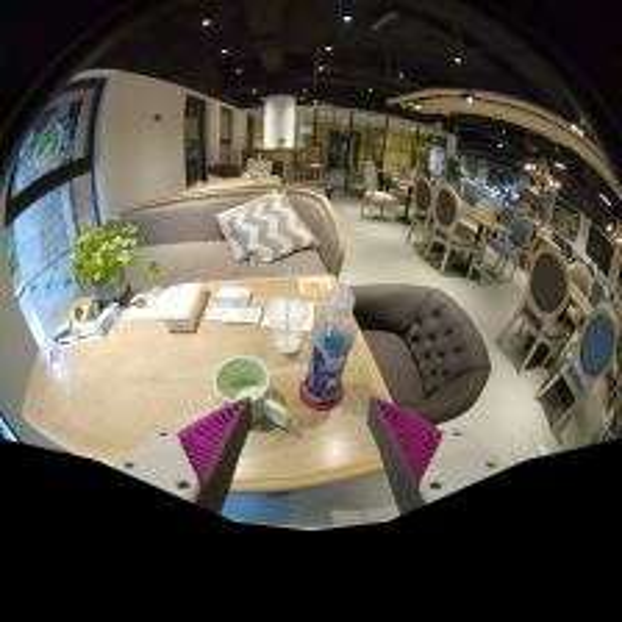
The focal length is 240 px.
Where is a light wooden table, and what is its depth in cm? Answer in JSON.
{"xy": [140, 395], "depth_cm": 40.2}
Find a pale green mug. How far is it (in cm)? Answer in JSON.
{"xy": [248, 384], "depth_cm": 45.3}
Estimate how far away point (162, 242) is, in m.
1.48
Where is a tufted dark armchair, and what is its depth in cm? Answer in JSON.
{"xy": [431, 340], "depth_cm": 83.8}
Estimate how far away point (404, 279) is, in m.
2.29
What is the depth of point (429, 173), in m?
5.49
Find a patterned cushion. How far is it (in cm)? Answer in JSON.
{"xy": [267, 226], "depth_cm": 131.5}
